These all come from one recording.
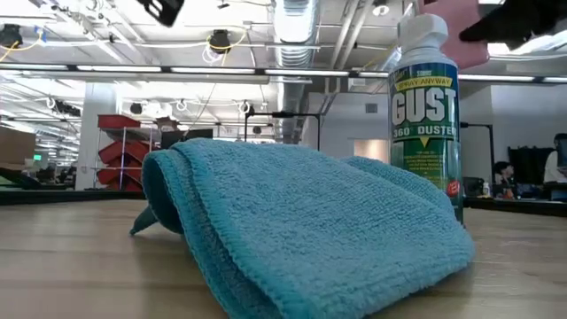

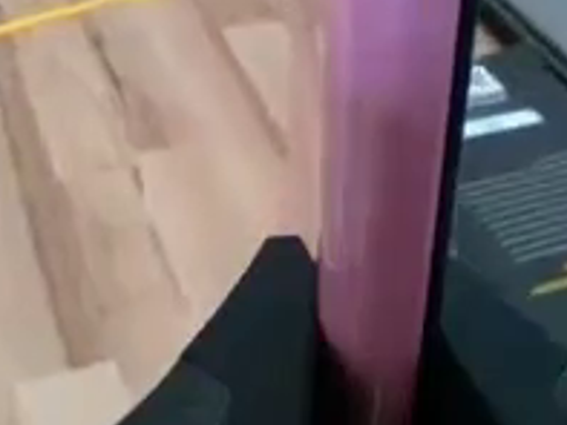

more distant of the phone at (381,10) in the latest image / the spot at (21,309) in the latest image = spot at (21,309) in the latest image
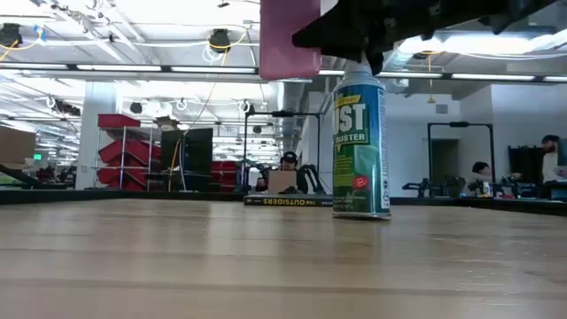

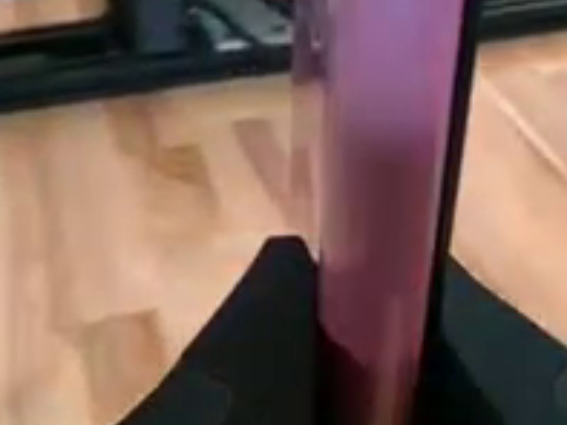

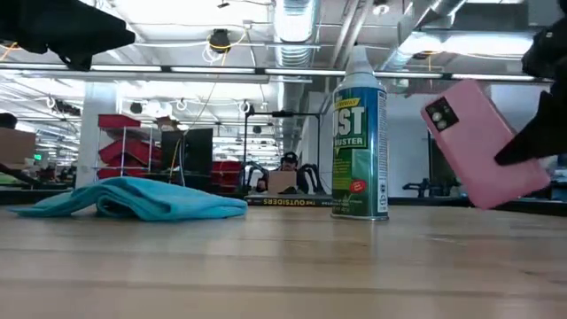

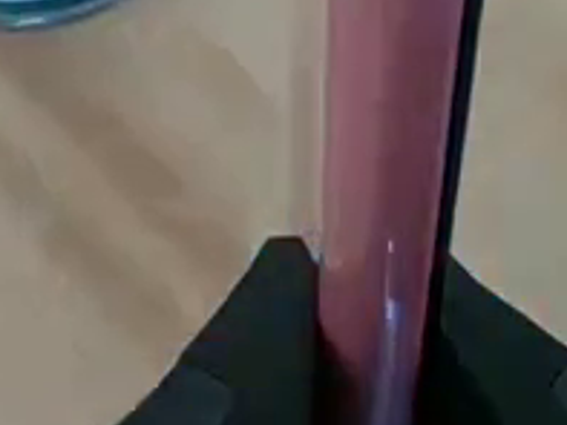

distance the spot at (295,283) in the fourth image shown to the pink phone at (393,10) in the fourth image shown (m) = 0.031
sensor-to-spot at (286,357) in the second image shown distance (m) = 0.075
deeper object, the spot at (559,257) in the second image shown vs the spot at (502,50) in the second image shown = spot at (502,50) in the second image shown
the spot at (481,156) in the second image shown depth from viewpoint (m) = 0.514
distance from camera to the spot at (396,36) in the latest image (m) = 0.068
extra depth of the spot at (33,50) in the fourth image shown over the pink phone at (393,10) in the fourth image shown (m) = 0.505
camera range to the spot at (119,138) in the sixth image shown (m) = 0.210
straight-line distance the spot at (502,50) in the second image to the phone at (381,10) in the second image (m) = 0.556
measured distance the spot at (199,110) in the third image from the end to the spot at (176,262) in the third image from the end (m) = 0.138
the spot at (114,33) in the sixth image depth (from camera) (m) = 0.223
